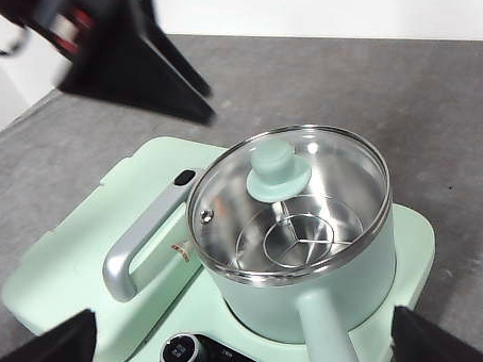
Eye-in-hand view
To be level with the steel rack near (304, 233), the gripper must still advance 9.5 in.
With respect to the gripper tips, the lateral displacement of the steel rack near (304, 233) is 1.9 in right.
